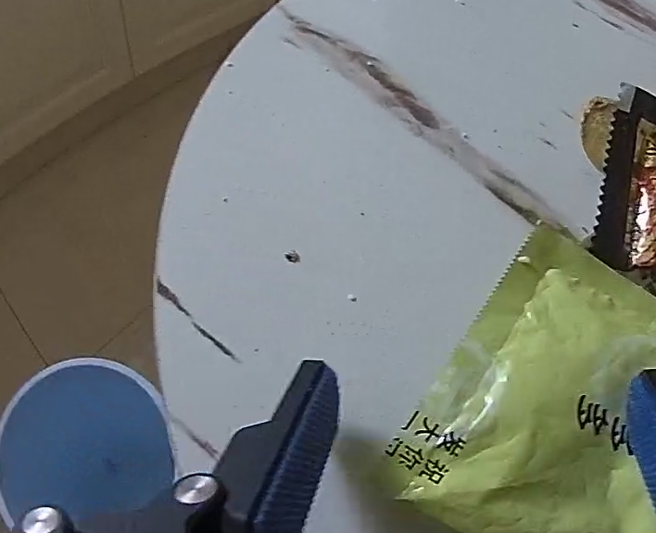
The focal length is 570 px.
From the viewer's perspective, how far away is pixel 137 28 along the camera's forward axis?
1.156 meters

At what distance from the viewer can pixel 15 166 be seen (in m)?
1.132

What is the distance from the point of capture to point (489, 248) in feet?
0.630

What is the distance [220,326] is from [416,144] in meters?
0.104

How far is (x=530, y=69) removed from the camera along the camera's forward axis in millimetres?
257

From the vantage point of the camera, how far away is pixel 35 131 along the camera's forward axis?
1.105 m

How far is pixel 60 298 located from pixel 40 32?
497 millimetres

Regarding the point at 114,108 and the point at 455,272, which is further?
the point at 114,108

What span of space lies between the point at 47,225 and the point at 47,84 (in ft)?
0.962

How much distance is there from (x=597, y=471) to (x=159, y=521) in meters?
0.100

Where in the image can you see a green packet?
[571, 433]

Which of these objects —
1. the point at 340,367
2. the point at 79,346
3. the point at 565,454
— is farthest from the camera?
the point at 79,346

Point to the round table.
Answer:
(386,62)

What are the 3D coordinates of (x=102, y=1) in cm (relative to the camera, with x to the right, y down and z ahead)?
(-48.1, -50.5, 103.9)

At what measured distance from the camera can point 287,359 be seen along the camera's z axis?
16.9cm

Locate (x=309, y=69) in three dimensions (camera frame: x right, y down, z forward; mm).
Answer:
(-11, -86, 254)

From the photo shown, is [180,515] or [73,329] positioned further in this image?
[73,329]

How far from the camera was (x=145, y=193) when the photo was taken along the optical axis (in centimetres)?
123.2

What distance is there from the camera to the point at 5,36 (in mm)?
913
